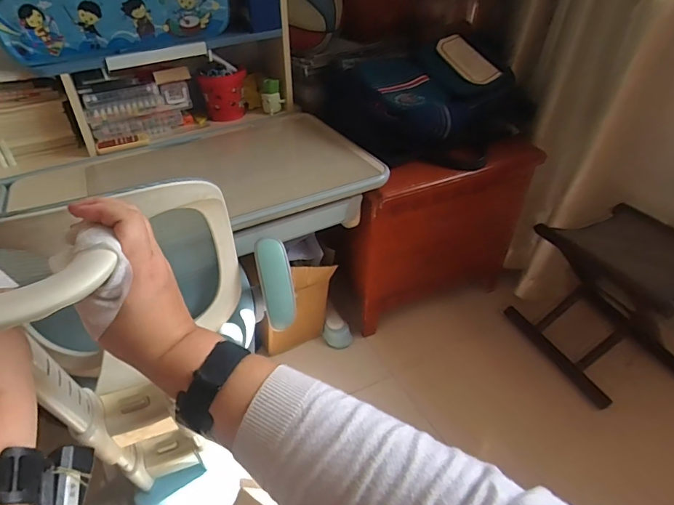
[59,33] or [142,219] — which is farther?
[59,33]

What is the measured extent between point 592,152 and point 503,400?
945 mm

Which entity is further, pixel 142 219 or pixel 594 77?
pixel 594 77

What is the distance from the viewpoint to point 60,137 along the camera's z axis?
1.036m

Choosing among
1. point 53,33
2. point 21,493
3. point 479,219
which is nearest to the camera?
point 21,493

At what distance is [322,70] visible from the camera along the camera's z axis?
1173 mm

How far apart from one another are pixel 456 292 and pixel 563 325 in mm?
335

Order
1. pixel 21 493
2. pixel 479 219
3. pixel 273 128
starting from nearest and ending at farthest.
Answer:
pixel 21 493, pixel 273 128, pixel 479 219

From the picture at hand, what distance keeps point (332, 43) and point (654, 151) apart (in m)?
0.915

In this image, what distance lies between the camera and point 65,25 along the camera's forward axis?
2.869 ft

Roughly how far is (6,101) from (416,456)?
1.189m

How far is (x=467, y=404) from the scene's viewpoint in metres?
1.767

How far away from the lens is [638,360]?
1.274m

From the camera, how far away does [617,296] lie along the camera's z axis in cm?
119.5

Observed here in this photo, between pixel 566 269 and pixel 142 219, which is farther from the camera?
pixel 566 269

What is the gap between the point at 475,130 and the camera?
3.462ft

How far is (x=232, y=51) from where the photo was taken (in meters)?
1.185

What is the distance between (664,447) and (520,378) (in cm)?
40.0

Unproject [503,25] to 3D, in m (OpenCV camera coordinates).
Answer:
(0.458, -0.642, 1.256)

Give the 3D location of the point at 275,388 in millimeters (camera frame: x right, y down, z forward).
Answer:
(-45, 97, 302)

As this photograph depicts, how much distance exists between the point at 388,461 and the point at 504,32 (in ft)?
4.341

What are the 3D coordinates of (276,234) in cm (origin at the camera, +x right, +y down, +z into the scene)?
(-15.3, -4.4, 103.1)

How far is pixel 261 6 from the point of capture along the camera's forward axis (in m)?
1.051
